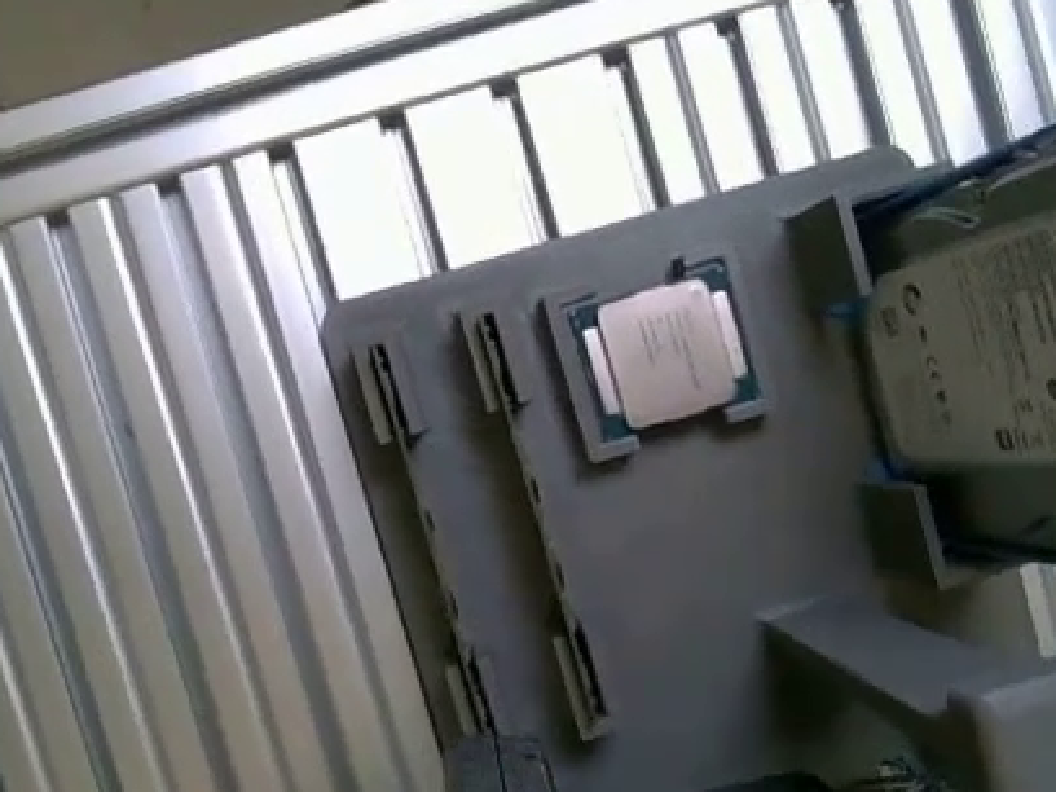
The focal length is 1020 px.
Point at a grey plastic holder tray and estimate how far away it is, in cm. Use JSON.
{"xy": [586, 578], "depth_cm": 35.0}
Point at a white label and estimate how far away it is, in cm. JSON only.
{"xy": [995, 332], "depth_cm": 26.6}
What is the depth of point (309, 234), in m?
0.36
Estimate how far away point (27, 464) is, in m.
0.36
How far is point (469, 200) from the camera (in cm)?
35.4
